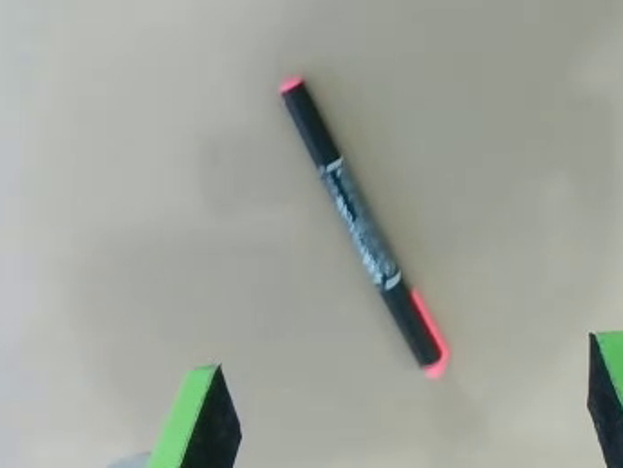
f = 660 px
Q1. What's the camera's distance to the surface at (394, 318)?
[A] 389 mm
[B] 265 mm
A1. B

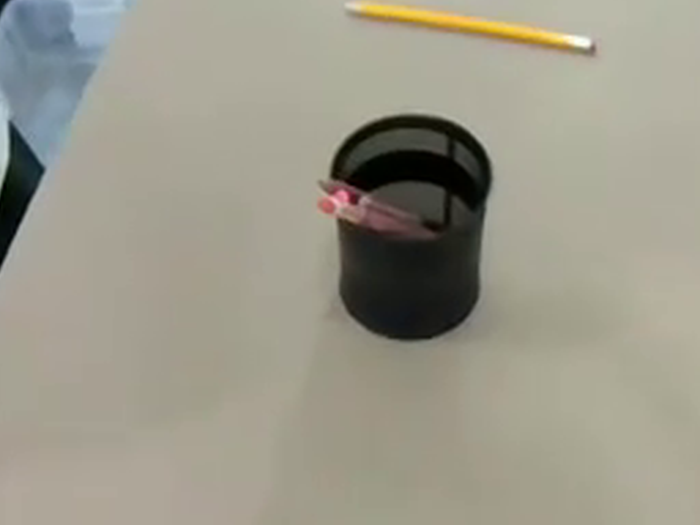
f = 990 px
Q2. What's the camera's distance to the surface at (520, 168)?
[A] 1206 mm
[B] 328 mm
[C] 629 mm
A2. C

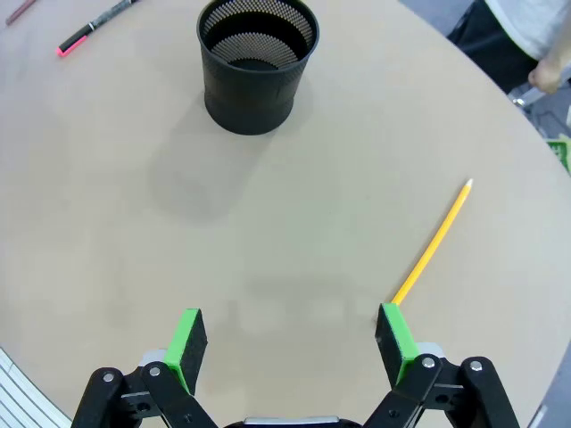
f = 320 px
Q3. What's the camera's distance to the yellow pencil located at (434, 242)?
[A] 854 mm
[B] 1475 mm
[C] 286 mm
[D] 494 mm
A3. C

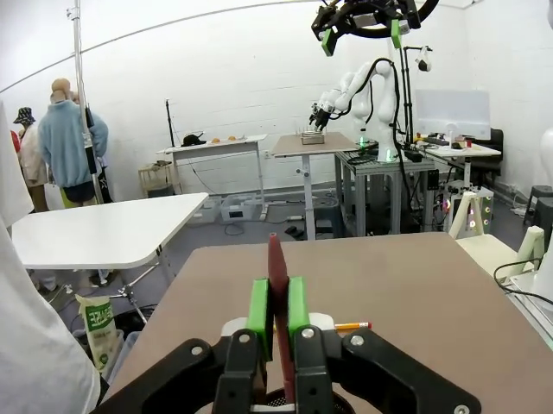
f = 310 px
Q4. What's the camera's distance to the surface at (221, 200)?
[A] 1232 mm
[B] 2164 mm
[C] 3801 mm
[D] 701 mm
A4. C

